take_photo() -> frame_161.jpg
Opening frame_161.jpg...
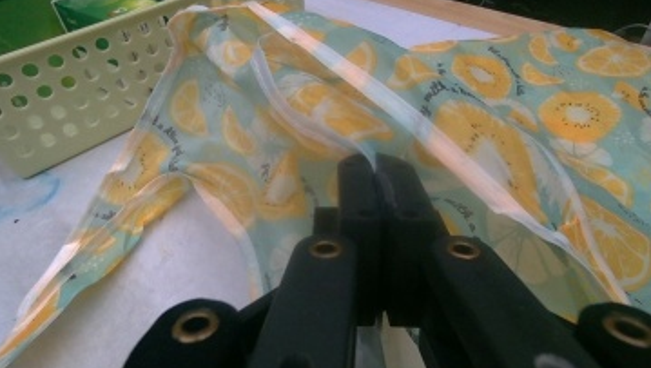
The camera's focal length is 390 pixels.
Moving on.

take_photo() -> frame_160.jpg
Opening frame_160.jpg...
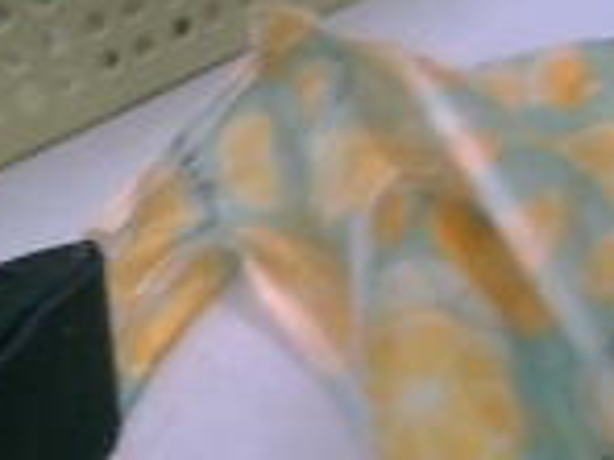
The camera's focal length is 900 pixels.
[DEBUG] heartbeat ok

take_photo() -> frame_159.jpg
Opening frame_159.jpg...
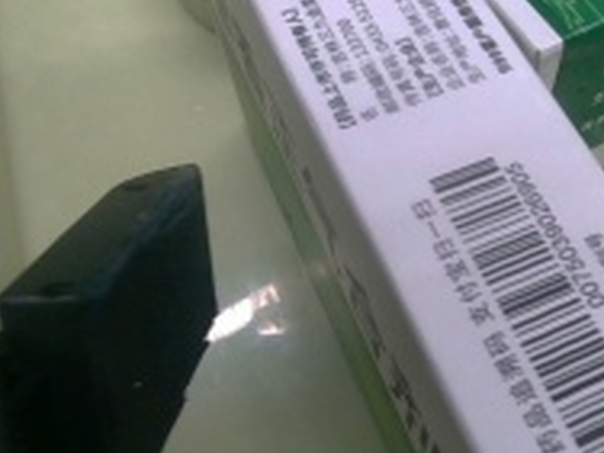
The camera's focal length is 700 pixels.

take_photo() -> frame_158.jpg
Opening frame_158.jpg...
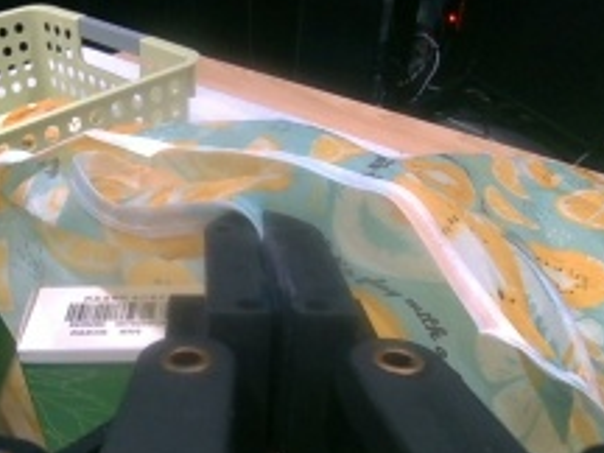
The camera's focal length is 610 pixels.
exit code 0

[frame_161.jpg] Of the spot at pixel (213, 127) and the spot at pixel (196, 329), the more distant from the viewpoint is the spot at pixel (213, 127).
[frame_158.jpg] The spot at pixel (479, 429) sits 2.5 inches from the camera.
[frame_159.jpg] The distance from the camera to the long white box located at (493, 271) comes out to 2.9 inches.
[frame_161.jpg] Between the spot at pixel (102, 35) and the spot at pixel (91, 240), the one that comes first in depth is the spot at pixel (91, 240).
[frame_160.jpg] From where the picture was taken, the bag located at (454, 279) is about 8.8 inches away.
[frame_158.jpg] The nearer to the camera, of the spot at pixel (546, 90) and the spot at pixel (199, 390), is the spot at pixel (199, 390).
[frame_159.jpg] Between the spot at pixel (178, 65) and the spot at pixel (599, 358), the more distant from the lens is the spot at pixel (178, 65).
